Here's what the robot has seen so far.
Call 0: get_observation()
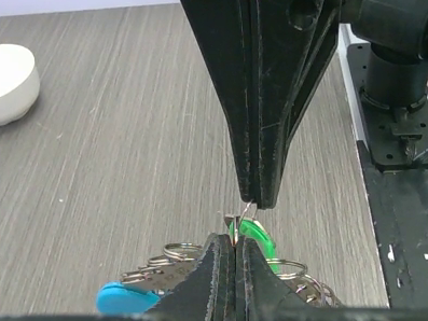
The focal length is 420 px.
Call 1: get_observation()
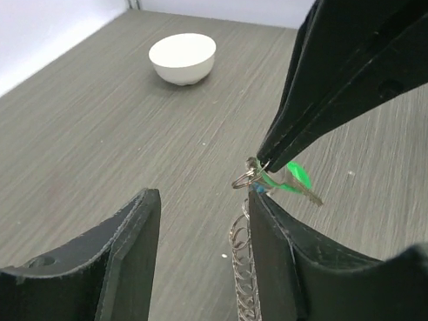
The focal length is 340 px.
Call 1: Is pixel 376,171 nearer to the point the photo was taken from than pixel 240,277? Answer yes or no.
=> no
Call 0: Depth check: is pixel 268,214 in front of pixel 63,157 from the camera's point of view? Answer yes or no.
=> yes
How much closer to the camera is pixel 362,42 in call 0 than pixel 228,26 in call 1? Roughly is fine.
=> 21 cm
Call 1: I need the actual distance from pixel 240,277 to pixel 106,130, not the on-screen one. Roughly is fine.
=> roughly 31 cm
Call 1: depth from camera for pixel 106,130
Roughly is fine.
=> roughly 51 cm
